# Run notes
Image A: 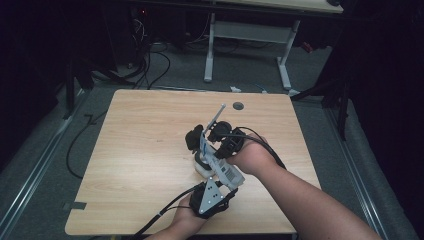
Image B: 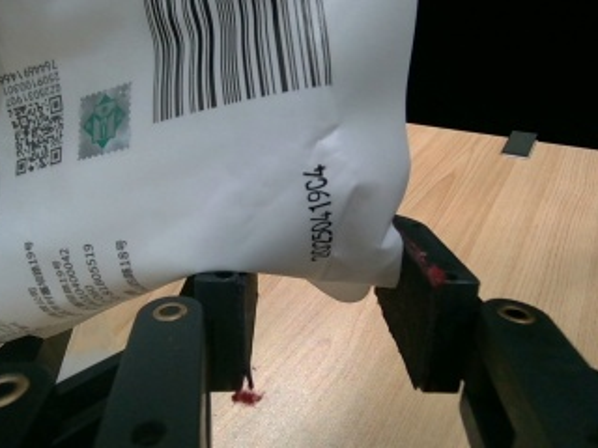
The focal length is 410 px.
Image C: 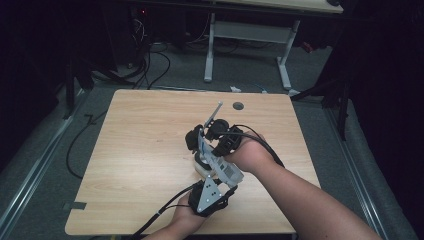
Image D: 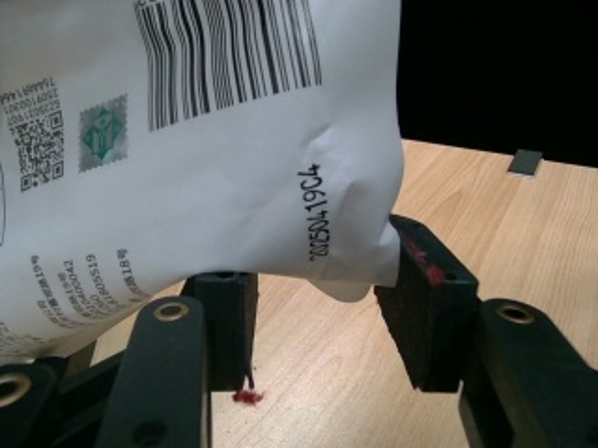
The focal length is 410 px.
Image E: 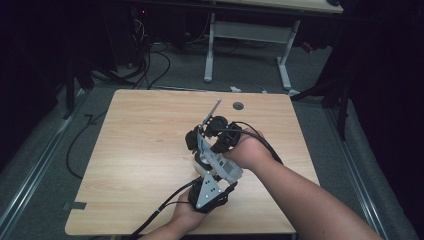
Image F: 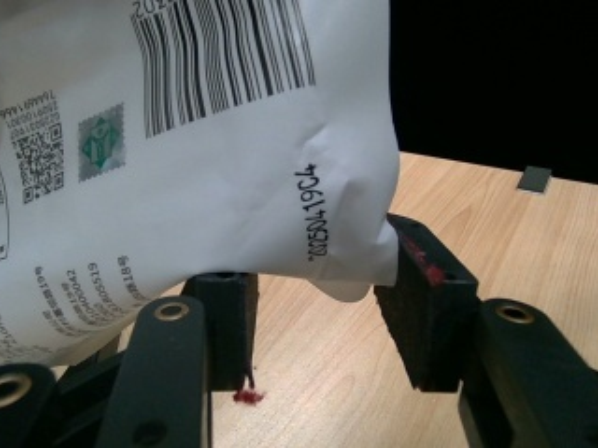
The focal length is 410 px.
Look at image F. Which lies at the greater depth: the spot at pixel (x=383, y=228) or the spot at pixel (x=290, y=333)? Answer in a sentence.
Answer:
The spot at pixel (x=290, y=333), it's more distant.
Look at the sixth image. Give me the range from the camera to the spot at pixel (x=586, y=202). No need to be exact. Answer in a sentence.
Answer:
That's 13 inches.
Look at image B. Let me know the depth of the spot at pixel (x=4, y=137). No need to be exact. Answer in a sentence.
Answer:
It's roughly 3 inches from the lens.
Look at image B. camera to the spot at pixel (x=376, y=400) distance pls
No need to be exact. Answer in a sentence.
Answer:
It's about 7 inches away.
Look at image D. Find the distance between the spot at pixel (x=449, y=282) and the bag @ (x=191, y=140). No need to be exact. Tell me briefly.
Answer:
Somewhere around 2 inches.
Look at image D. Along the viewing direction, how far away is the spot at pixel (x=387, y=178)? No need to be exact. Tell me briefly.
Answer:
About 3 inches.
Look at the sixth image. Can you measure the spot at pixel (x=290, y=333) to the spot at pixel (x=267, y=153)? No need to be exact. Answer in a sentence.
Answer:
My estimate is 8 inches.
